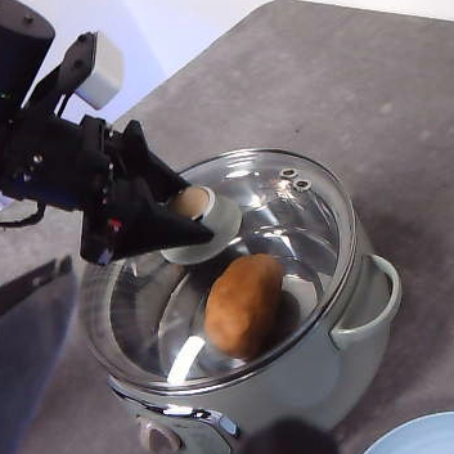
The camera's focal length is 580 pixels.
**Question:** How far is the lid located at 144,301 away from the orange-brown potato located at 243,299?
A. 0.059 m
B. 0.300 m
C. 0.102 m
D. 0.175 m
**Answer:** C

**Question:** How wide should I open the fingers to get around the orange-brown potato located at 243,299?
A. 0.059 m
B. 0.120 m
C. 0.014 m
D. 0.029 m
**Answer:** A

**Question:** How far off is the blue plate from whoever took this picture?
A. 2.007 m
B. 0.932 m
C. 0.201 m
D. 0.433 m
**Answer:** D

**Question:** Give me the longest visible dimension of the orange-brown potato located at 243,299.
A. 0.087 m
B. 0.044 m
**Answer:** A

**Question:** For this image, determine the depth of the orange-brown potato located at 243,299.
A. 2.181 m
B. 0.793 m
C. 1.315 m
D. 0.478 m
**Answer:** D

